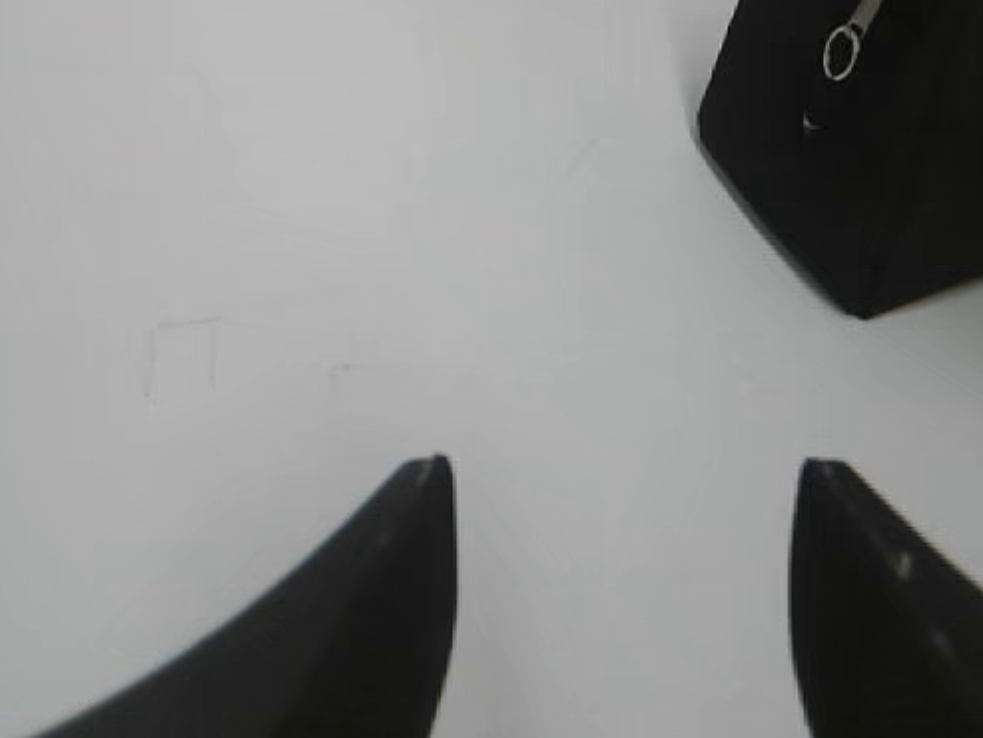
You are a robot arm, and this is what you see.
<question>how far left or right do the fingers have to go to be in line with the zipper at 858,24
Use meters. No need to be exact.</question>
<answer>right: 0.09 meters</answer>
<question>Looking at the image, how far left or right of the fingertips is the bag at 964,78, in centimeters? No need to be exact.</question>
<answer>right: 13 centimeters</answer>
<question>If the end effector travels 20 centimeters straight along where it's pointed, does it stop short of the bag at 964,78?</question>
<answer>yes</answer>
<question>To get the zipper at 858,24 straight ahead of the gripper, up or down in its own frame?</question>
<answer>up</answer>
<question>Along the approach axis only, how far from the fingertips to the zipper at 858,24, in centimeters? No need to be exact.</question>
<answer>29 centimeters</answer>
